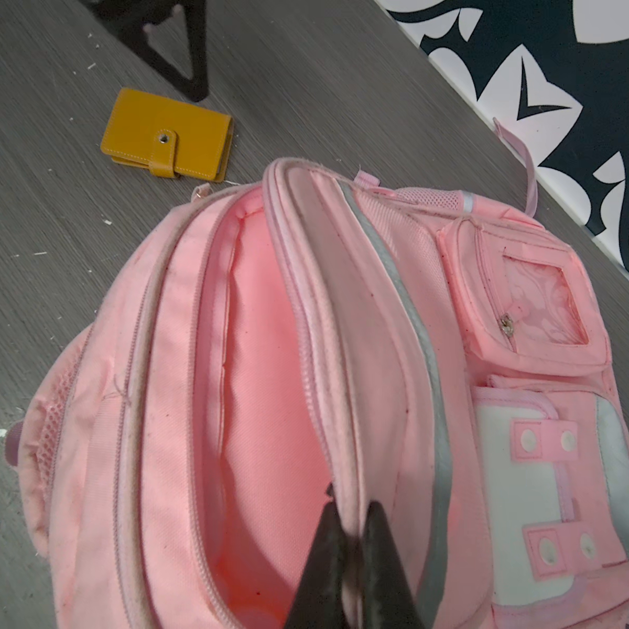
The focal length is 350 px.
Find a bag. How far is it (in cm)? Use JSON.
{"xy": [355, 339], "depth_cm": 11.4}
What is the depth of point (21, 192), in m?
0.319
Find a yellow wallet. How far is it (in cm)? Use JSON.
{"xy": [166, 136], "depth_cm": 33.3}
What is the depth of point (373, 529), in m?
0.080
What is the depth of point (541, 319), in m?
0.271
